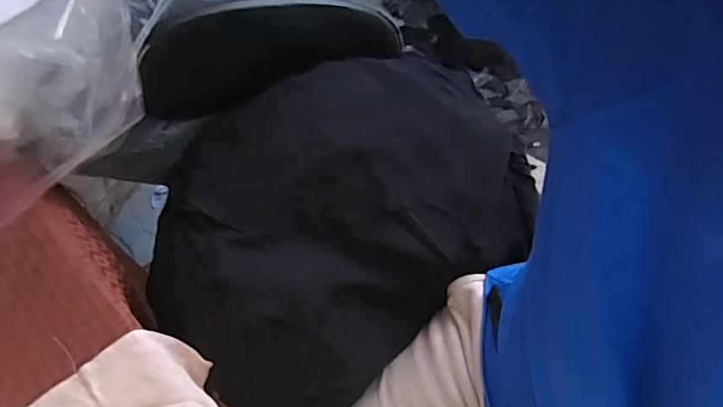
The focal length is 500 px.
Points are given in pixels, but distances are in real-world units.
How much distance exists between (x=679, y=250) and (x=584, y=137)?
0.06 metres

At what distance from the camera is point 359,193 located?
1.744 ft

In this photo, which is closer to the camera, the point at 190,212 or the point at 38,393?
the point at 38,393

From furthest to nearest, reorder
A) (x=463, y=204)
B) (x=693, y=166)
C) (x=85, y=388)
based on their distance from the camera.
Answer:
(x=463, y=204) > (x=85, y=388) > (x=693, y=166)

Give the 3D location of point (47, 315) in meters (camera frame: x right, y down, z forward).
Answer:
(-0.313, 0.111, 0.477)

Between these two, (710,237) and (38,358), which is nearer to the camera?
(710,237)

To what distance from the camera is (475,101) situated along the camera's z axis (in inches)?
23.21

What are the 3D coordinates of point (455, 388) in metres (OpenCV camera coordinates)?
(0.099, 0.198, 0.529)

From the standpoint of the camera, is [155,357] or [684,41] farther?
[155,357]

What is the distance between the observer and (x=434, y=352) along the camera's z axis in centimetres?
55.0

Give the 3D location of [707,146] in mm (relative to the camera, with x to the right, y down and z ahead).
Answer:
(121, -20, 184)

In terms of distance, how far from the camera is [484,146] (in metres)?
0.56

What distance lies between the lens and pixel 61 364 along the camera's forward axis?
1.499 feet

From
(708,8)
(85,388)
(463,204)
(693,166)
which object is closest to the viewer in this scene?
(708,8)

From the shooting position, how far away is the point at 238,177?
55.0cm

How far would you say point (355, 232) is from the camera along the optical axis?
0.53 meters

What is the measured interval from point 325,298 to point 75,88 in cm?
32.8

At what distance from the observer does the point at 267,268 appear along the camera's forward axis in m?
0.52

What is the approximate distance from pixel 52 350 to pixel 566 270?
0.46m

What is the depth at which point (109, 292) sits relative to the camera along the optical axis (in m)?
0.49

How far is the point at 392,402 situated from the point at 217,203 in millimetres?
291

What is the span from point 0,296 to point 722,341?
0.57m

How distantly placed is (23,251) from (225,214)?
20.5 centimetres
